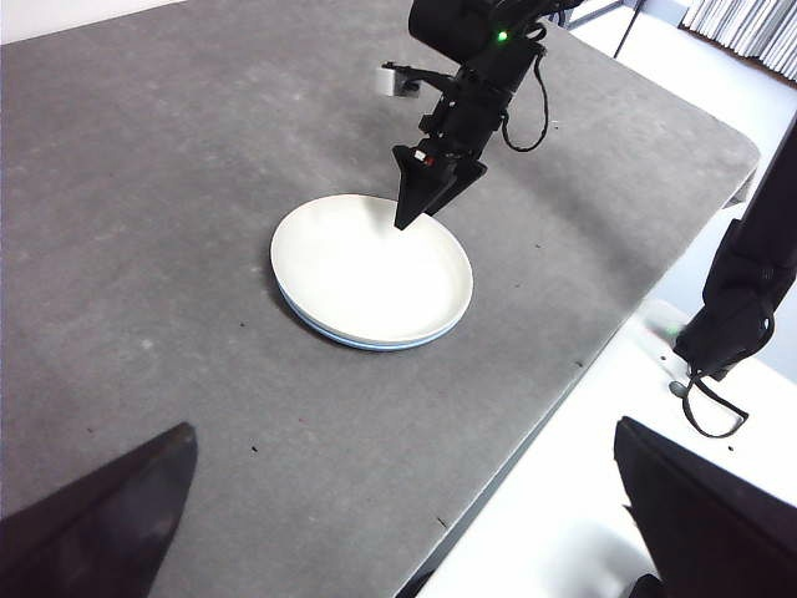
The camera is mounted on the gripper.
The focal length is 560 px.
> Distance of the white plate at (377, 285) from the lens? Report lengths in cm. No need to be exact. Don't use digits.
fifty-seven centimetres
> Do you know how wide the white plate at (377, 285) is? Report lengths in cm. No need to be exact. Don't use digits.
twenty centimetres
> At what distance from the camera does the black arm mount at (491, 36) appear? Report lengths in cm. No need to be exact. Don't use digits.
forty-eight centimetres
